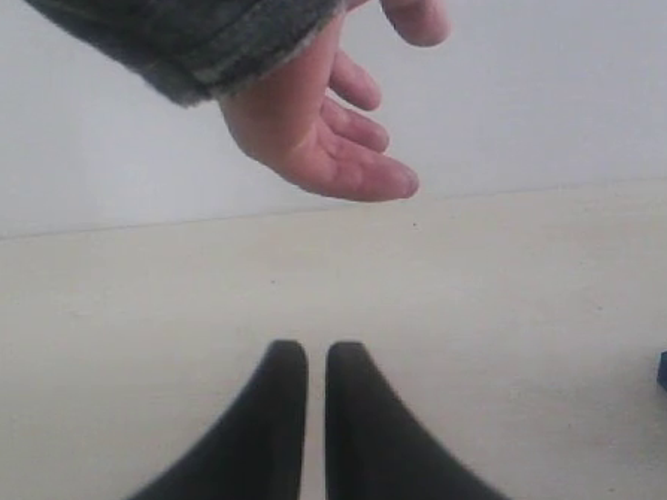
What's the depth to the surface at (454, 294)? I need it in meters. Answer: 0.544 meters.
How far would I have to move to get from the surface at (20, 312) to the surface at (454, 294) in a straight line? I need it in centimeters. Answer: 33.3 centimeters.
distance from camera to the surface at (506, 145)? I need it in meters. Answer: 0.681 meters.
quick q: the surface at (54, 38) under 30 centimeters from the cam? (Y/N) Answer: N.
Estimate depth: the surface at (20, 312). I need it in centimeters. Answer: 57.1 centimeters.
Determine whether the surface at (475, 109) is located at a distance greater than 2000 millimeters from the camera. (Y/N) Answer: N.
